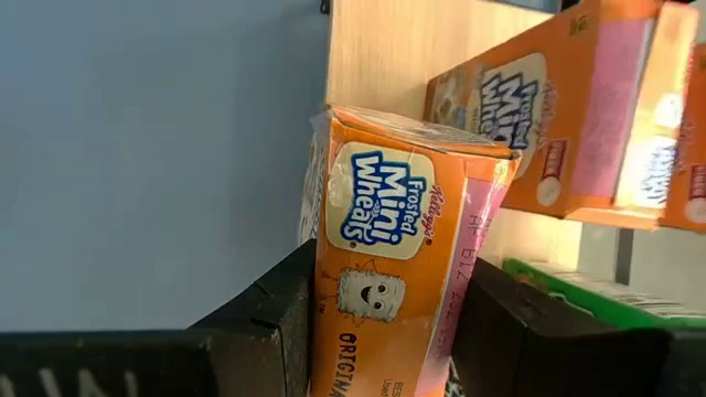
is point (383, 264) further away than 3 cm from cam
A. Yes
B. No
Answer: A.
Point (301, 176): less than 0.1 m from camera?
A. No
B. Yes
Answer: A.
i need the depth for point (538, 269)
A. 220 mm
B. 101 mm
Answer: A.
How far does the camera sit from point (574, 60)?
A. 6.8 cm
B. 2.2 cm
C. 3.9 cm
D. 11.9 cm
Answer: D.
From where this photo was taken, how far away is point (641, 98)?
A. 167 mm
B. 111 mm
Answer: B.
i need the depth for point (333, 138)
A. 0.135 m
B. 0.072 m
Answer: B.
